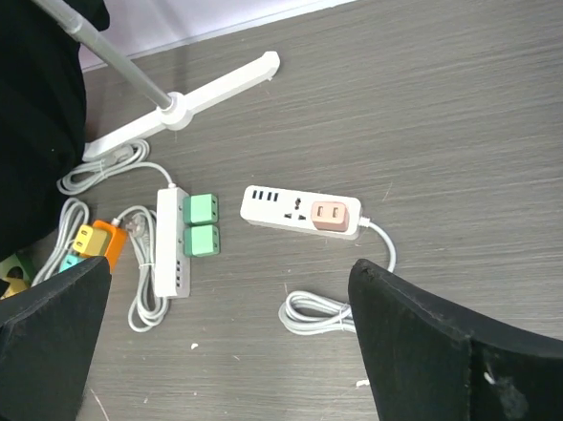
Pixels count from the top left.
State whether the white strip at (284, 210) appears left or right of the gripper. For alignment with the white strip at (284, 210), the direction of travel is right.
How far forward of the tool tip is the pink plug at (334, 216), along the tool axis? Along where the gripper points, the separation between its tips and the pink plug at (334, 216) is 229 mm.
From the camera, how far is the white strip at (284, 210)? The white strip at (284, 210) lies at roughly 553 mm from the camera.
